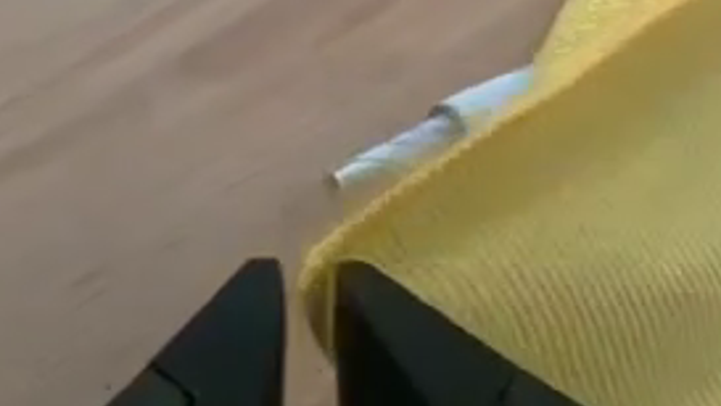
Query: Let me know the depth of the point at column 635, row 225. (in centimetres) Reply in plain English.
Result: The point at column 635, row 225 appears at a camera distance of 16.4 cm.
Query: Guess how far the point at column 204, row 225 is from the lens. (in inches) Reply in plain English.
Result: The depth of the point at column 204, row 225 is 6.3 in.
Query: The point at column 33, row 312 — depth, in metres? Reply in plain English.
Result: In camera coordinates, the point at column 33, row 312 has a depth of 0.147 m.
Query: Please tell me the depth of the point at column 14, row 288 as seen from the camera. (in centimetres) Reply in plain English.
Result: The point at column 14, row 288 sits 14.7 cm from the camera.
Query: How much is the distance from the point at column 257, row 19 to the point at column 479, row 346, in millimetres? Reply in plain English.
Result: In the real scene, the point at column 257, row 19 and the point at column 479, row 346 are separated by 107 mm, point to point.
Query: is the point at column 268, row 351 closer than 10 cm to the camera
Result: Yes
